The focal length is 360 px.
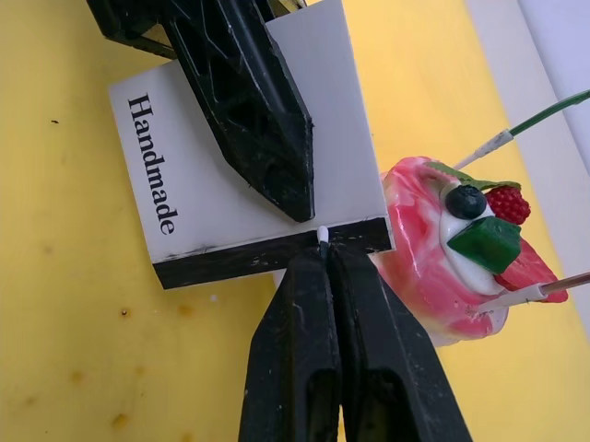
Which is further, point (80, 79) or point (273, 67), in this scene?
point (80, 79)

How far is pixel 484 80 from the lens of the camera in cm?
40.7

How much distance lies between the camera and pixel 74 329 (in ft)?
0.394

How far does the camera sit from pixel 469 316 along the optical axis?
13.7 centimetres

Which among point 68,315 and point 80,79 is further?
point 80,79

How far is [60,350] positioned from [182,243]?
5.2 cm

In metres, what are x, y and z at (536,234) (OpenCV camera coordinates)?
(0.238, 0.016, 0.351)

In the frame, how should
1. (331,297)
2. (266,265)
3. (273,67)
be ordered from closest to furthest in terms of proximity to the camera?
(331,297), (273,67), (266,265)

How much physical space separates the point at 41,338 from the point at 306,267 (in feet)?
0.306

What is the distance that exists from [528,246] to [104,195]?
0.574 feet

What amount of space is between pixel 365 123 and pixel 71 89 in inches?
4.79

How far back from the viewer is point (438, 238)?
136 millimetres

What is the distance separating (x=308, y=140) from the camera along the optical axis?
0.103 metres

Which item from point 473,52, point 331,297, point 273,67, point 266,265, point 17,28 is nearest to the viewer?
point 331,297

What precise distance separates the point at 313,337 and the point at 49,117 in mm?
136

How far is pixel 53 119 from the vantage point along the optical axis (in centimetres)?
13.8

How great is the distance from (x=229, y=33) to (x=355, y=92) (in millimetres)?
38

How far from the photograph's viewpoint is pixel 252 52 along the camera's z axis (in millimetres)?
96

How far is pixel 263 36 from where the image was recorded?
0.098 meters

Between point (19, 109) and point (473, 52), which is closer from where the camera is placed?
point (19, 109)

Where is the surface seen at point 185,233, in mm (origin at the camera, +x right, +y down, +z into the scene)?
(-36, 5, 121)

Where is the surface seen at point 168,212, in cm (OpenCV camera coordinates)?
(-4.3, -0.2, 12.2)

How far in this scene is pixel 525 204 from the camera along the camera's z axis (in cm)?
14.4
